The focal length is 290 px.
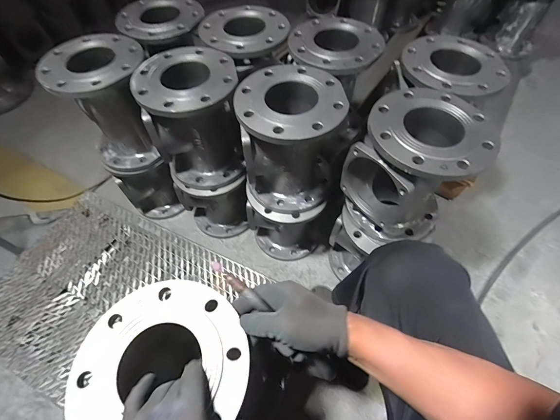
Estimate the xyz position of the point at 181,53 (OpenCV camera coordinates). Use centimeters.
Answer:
(-21.1, -33.5, 61.5)

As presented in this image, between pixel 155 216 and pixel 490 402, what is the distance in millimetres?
951

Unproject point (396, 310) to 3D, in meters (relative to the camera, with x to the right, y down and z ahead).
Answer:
(0.156, 0.134, 0.385)

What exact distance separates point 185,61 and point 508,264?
1.061 m

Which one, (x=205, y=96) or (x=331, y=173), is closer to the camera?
(x=205, y=96)

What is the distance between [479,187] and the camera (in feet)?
3.404

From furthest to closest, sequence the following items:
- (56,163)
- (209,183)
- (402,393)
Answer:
(56,163) → (209,183) → (402,393)

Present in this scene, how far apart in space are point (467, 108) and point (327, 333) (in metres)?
0.479

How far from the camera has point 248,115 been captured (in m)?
0.526

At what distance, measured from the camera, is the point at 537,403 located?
27.0cm

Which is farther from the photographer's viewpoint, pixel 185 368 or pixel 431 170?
pixel 431 170

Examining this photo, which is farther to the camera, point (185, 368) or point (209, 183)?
point (209, 183)

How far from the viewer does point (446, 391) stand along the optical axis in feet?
0.966

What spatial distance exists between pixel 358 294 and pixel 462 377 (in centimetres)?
16.2

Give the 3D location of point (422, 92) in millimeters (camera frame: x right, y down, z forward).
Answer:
(276, -227, 559)

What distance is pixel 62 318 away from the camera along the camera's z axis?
0.623 metres

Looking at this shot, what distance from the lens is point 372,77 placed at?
1276mm

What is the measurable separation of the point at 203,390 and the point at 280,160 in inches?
16.66

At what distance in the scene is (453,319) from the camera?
14.41 inches

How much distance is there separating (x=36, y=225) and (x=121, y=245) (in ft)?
1.582

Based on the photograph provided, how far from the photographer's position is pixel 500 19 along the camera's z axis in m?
1.327

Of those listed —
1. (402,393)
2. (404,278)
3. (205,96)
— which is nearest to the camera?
(402,393)

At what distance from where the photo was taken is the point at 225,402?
33.4 centimetres
